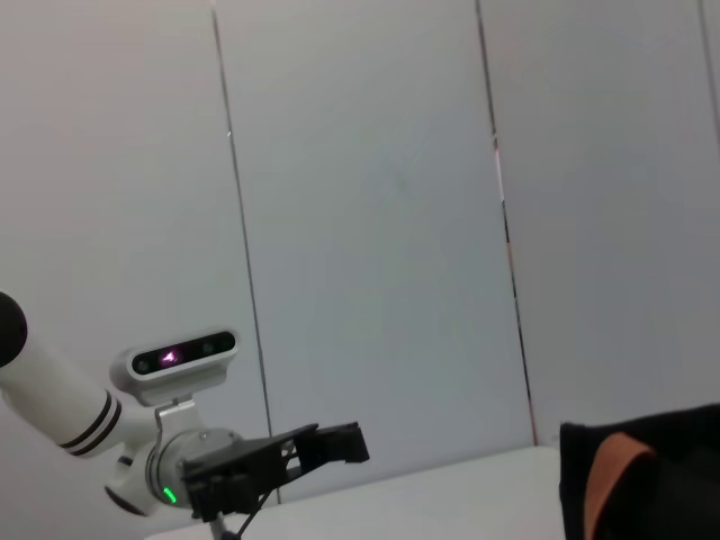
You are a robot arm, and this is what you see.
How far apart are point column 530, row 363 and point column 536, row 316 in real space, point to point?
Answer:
7.6 cm
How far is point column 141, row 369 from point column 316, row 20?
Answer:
59.7 cm
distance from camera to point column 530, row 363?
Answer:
100.3 cm
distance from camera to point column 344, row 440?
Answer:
51.4 cm
